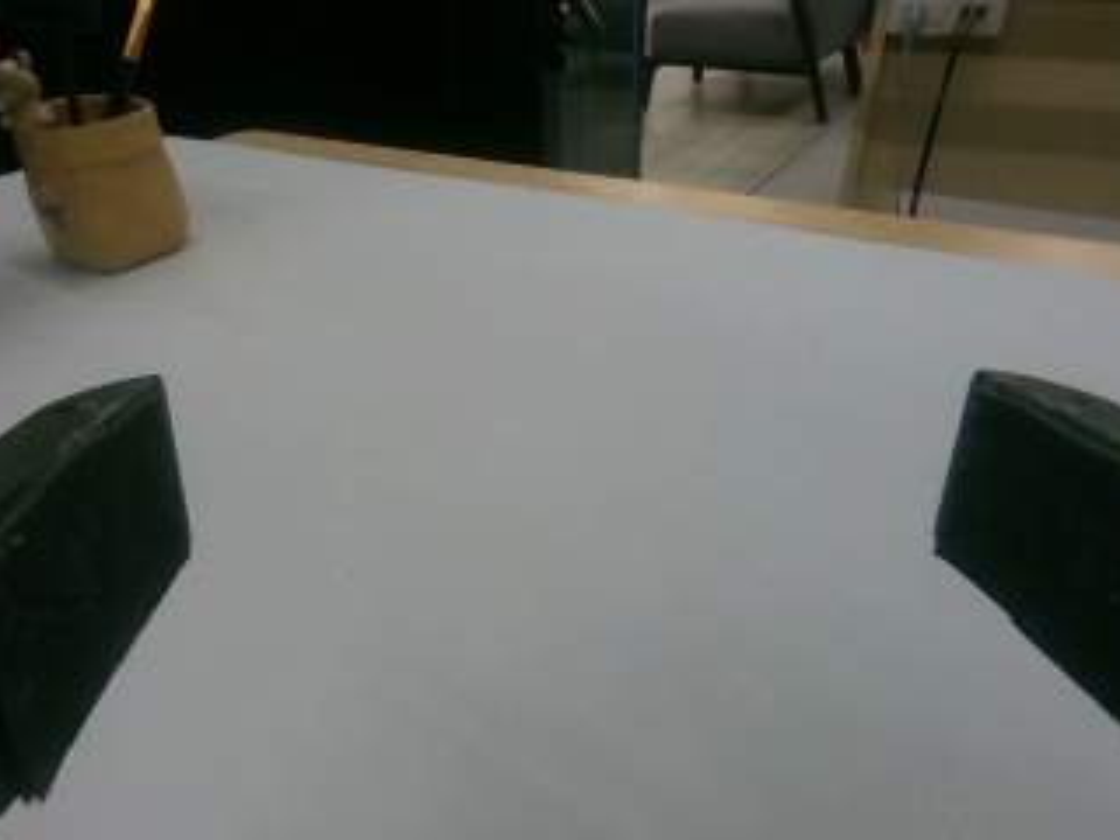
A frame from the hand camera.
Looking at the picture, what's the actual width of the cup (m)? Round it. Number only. 0.07
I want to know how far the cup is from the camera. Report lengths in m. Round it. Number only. 0.39
